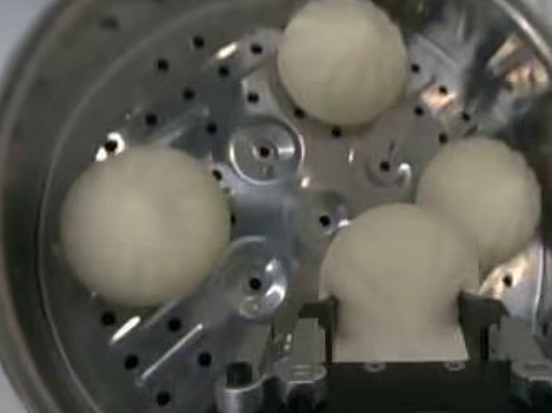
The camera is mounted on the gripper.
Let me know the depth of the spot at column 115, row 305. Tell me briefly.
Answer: About 27.7 centimetres.
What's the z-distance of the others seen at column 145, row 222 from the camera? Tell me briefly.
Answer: Roughly 24.4 centimetres from the viewpoint.
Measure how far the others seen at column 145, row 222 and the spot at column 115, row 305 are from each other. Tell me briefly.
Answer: Around 5.6 centimetres.
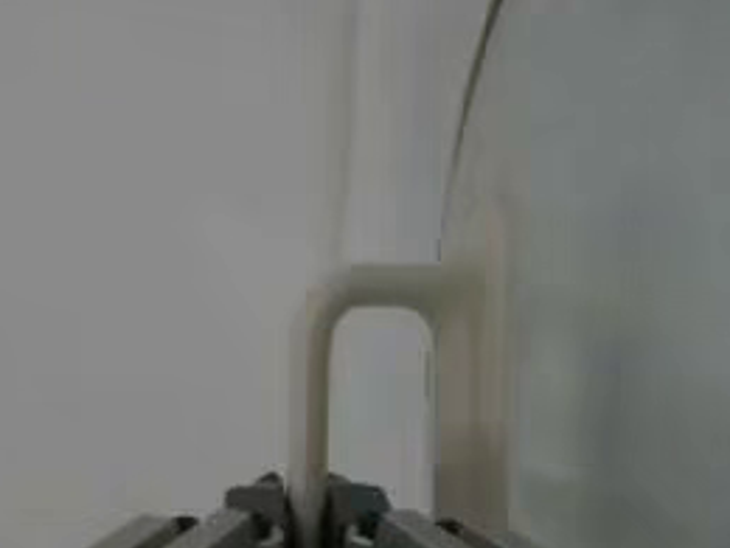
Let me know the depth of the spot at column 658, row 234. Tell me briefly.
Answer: About 23.8 centimetres.
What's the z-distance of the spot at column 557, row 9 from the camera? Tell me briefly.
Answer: Roughly 30.0 centimetres from the viewpoint.
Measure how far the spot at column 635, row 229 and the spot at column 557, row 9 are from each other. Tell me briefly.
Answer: Around 8.9 centimetres.
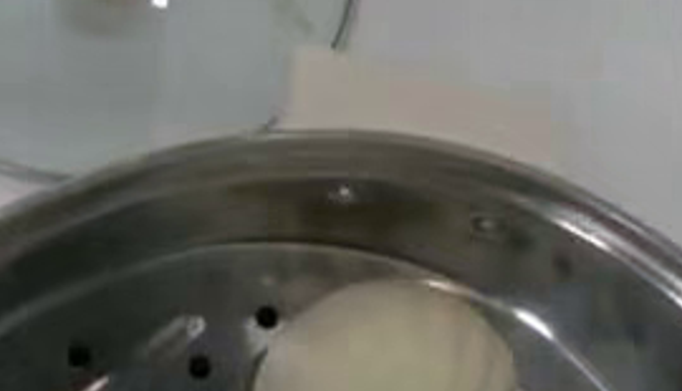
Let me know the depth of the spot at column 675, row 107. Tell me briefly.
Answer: About 50.7 centimetres.
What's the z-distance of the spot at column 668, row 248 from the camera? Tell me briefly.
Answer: Roughly 23.4 centimetres from the viewpoint.
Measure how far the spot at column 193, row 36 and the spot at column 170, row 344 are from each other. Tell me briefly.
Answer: Around 23.5 centimetres.
